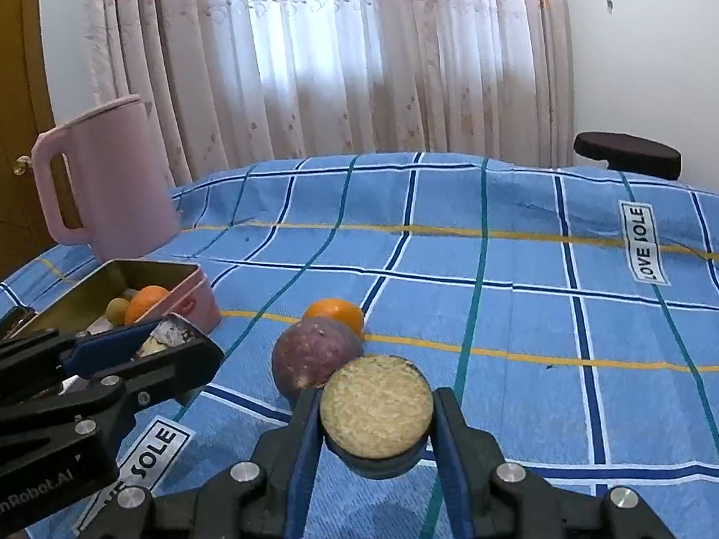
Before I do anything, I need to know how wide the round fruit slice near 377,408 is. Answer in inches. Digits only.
1.3
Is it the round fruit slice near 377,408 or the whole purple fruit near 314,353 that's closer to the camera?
round fruit slice
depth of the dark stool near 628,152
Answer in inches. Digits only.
58.2
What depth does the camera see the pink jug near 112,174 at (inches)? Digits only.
15.6
